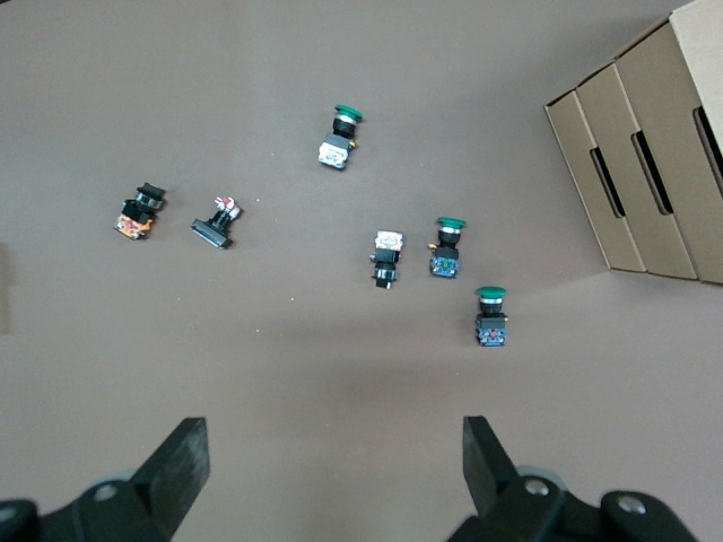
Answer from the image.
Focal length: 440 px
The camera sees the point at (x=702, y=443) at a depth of 0.611 m.
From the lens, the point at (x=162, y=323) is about 0.623 m away.
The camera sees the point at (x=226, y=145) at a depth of 0.597 m.
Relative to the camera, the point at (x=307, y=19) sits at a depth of 0.578 m.
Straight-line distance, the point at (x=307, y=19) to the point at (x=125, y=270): 0.427 m.
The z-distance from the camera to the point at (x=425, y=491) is 0.632 m.
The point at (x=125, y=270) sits 0.617 m from the camera.
